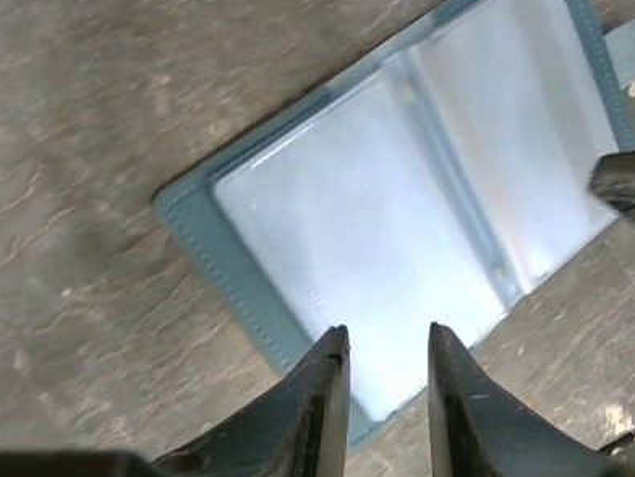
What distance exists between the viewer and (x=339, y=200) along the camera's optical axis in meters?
0.192

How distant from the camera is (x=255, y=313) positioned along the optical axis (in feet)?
0.624

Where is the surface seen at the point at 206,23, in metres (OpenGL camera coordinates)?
(-0.029, 0.056, -0.173)

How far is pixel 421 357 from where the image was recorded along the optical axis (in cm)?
21.2

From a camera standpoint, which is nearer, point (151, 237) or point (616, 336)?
point (151, 237)

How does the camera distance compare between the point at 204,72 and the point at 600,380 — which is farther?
the point at 600,380

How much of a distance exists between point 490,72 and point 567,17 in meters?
0.040

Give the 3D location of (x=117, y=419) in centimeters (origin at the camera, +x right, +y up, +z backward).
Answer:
(-5.5, -5.0, -18.2)

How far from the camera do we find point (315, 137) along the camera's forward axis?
0.613 ft

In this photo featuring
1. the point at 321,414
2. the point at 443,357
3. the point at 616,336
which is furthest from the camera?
the point at 616,336

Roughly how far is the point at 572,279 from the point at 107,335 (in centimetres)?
16.8

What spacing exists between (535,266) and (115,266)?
140mm

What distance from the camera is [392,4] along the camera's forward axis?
191 mm

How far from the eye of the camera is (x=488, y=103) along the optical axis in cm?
20.4

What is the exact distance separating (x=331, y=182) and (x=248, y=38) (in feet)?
0.150

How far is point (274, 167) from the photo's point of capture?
18.5cm

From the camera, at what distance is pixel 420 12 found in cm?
19.5

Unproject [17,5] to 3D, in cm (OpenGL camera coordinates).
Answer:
(-6.9, 5.4, -15.7)

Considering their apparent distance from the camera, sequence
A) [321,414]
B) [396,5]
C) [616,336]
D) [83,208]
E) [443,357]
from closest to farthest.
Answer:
[321,414], [443,357], [83,208], [396,5], [616,336]

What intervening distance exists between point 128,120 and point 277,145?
4.0cm

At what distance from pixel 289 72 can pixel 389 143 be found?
36 millimetres

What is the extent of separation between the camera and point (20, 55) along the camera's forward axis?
0.159 meters

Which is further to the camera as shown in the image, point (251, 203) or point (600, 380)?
point (600, 380)
